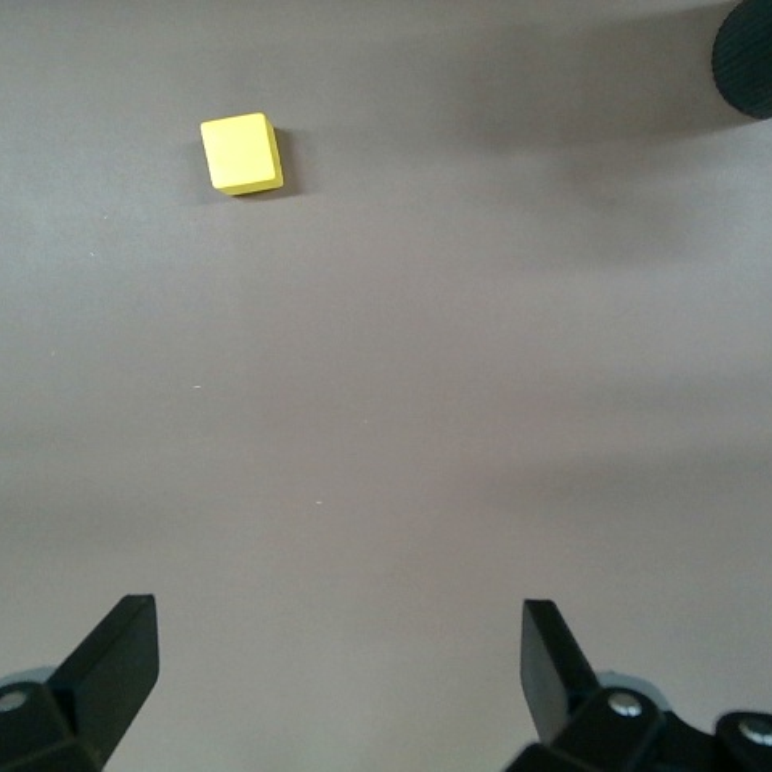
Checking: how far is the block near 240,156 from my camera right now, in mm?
Roughly 472 millimetres.

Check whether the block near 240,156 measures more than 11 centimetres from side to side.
Nope

